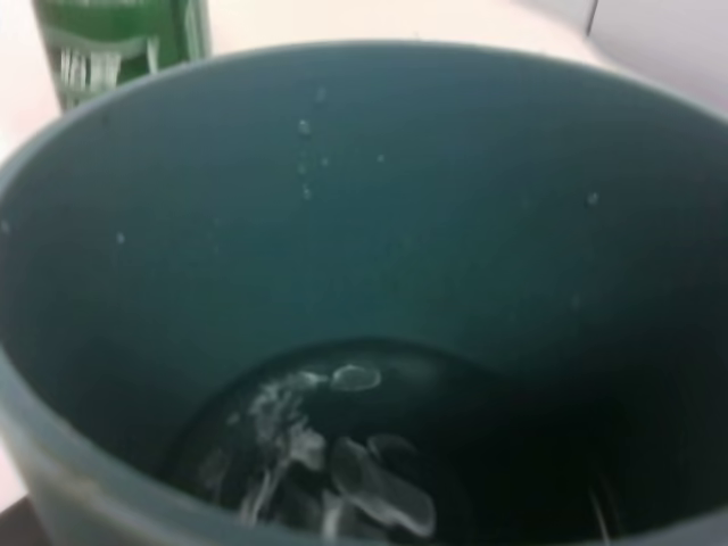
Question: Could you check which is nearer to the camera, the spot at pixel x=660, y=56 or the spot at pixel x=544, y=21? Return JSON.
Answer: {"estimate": "spot at pixel x=660, y=56"}

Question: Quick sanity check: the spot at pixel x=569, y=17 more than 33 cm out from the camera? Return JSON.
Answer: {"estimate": true}

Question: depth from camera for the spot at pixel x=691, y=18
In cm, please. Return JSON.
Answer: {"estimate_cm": 49.5}

